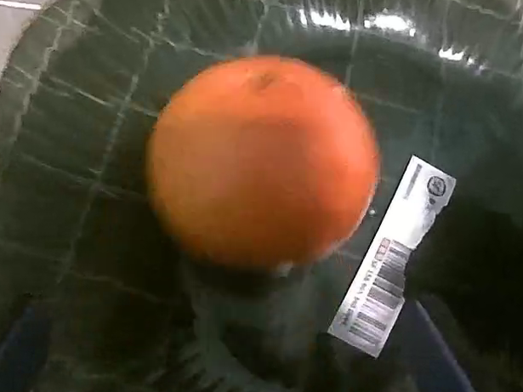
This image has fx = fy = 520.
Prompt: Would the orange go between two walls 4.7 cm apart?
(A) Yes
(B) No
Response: (B)

